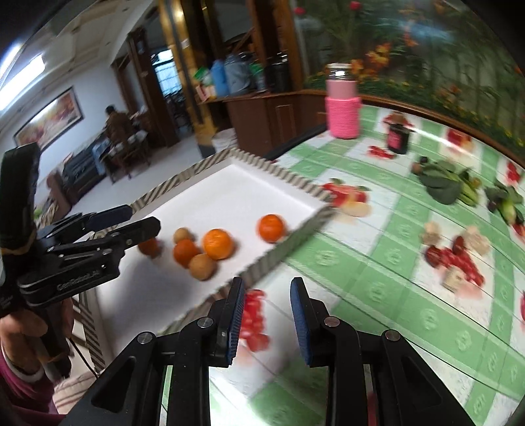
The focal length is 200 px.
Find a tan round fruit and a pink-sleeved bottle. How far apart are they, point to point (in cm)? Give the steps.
Tan round fruit: at (203, 266), depth ≈ 19.7 cm
Pink-sleeved bottle: at (343, 102), depth ≈ 34.8 cm
Offset across the image ≈ 39.5 cm
Depth offset = 34.8 - 19.7 = 15.1 cm
Distance = √(offset across the image² + depth offset²) = √(39.5² + 15.1²) = 42.3 cm
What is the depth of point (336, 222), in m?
0.247
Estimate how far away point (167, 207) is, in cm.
30.6
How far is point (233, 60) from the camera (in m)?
1.081
